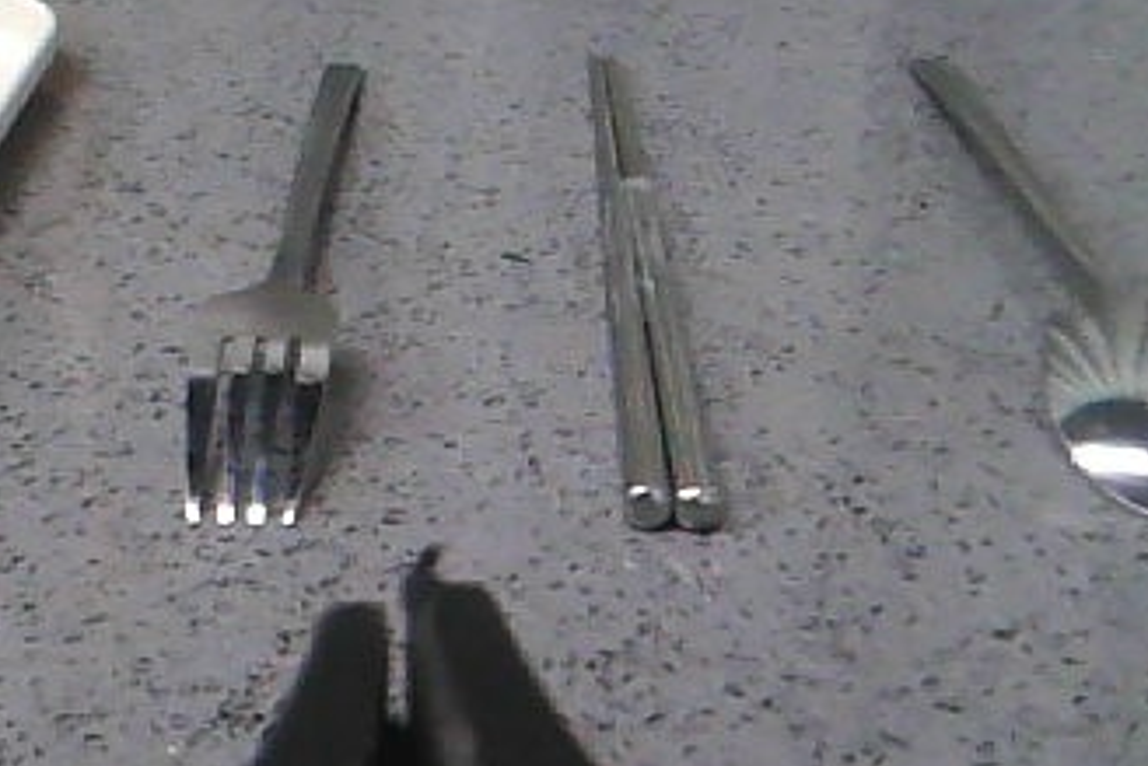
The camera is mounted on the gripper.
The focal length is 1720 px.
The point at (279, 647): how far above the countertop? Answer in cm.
It's 0 centimetres up.

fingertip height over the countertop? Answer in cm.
I'd estimate 8 centimetres.

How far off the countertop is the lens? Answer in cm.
The camera is at 16 centimetres.

